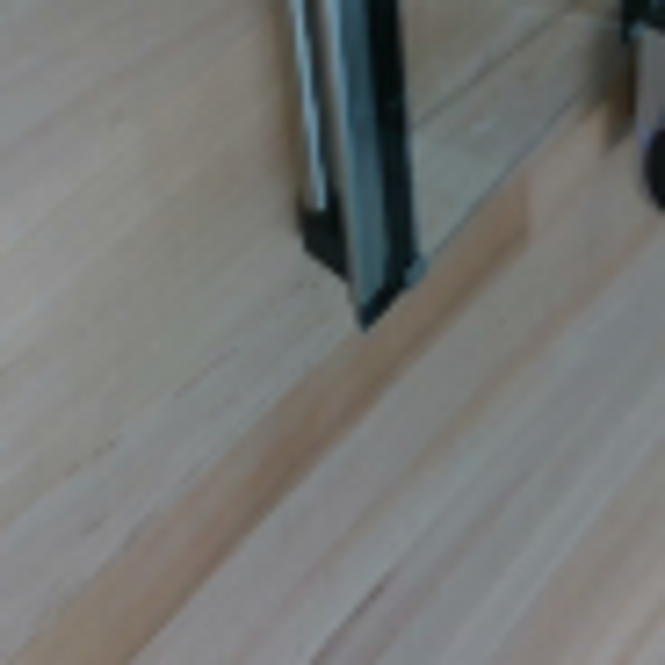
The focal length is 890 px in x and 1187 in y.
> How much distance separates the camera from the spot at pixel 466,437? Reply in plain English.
The estimated depth of the spot at pixel 466,437 from the camera is 0.438 meters.
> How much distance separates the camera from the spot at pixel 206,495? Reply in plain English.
The estimated depth of the spot at pixel 206,495 from the camera is 0.326 meters.
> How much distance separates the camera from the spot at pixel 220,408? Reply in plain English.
The estimated depth of the spot at pixel 220,408 from the camera is 0.318 meters.
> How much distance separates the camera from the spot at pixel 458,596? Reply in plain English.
The estimated depth of the spot at pixel 458,596 from the camera is 0.480 meters.
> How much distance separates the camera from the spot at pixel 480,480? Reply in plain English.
The estimated depth of the spot at pixel 480,480 from the camera is 0.460 meters.
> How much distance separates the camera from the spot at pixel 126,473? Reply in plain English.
The estimated depth of the spot at pixel 126,473 from the camera is 0.298 meters.
